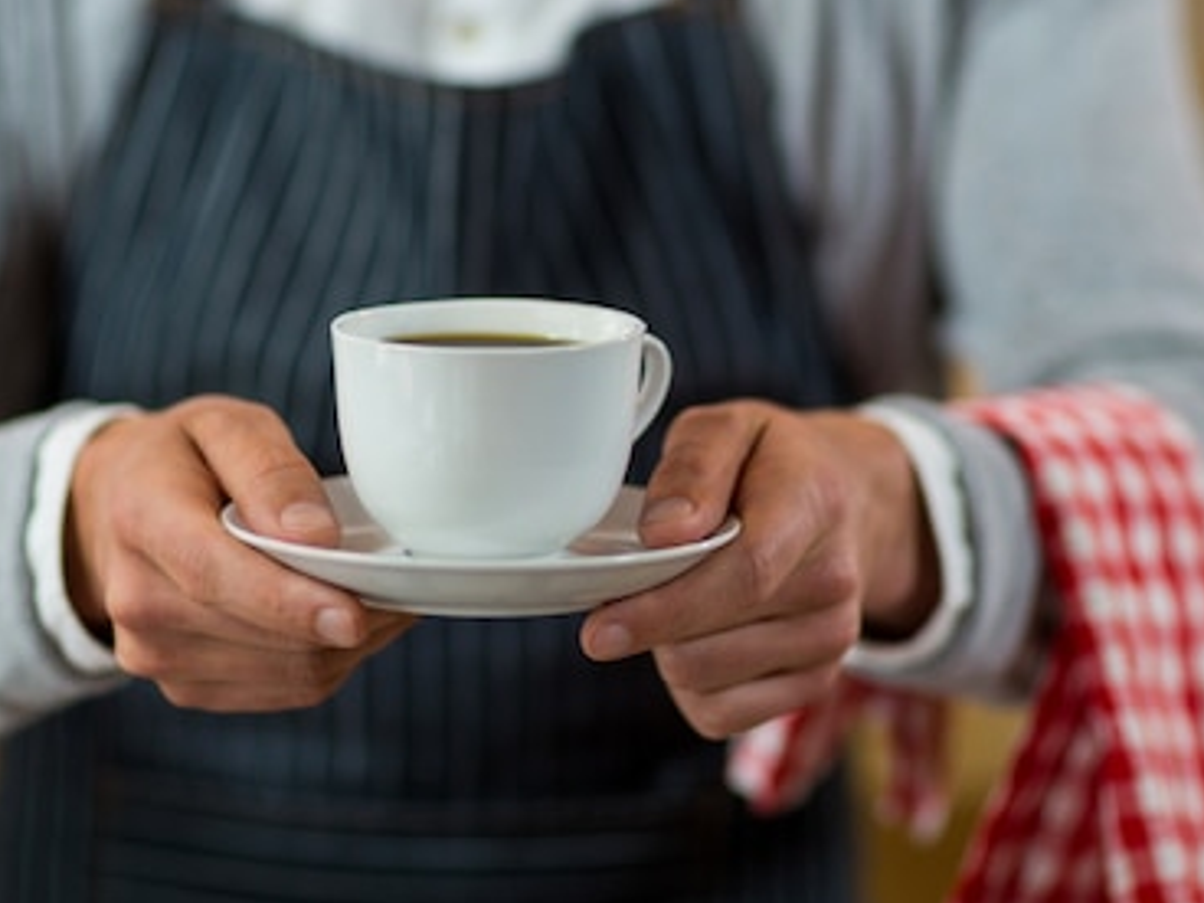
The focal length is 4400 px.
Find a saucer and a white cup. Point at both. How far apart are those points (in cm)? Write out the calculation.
Saucer: at (482, 580), depth: about 123.2 cm
White cup: at (492, 420), depth: about 126.4 cm
Offset across the image: about 4.4 cm
Depth offset = 126.4 - 123.2 = 3.2 cm
Total distance = sqrt(offset across the image^2 + depth offset^2) = sqrt(4.4^2 + 3.2^2) = 5.4 cm
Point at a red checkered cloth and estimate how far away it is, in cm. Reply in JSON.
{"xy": [1097, 714], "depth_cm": 159.6}
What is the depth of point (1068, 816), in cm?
164.0
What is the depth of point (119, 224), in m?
1.77
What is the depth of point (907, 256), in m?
1.85
